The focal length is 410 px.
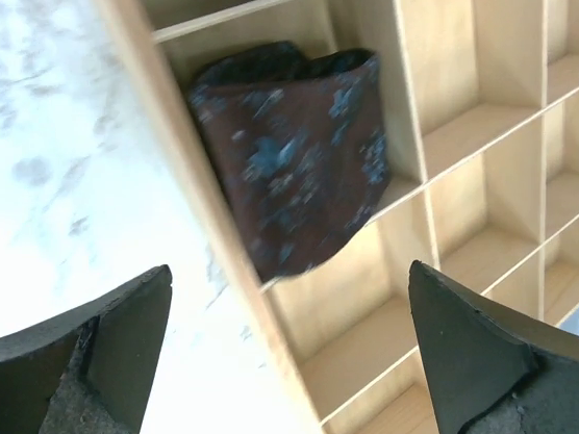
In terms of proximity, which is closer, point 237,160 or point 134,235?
point 237,160

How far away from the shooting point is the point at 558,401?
0.06m

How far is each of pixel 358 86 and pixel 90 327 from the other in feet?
0.40

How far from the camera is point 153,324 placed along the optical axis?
129mm

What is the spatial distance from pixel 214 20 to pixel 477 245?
0.896ft

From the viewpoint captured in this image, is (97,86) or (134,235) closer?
(97,86)

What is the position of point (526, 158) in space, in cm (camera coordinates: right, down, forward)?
(16.6, -4.1, 28.4)

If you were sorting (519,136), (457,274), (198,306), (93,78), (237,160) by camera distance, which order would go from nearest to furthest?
1. (237,160)
2. (93,78)
3. (198,306)
4. (519,136)
5. (457,274)

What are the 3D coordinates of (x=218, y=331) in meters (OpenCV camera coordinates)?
(-0.042, 0.068, 0.242)

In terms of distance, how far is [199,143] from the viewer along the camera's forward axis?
155mm

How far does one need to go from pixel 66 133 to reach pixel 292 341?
180 millimetres

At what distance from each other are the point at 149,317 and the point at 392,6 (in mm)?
162

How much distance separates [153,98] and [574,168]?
0.38 m

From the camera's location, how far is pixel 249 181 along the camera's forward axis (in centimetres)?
13.9

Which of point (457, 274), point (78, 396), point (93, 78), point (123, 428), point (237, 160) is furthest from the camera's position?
point (457, 274)

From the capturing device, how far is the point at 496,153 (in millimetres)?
302

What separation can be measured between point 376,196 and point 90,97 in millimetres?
132

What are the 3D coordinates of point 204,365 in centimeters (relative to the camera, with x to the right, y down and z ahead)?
(-5.1, 9.0, 24.5)

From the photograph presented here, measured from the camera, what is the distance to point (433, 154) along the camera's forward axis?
9.80 inches

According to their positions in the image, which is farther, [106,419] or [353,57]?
[353,57]

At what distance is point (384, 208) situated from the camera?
0.21 m

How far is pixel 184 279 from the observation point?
0.22 metres

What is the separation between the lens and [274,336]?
20.2 centimetres
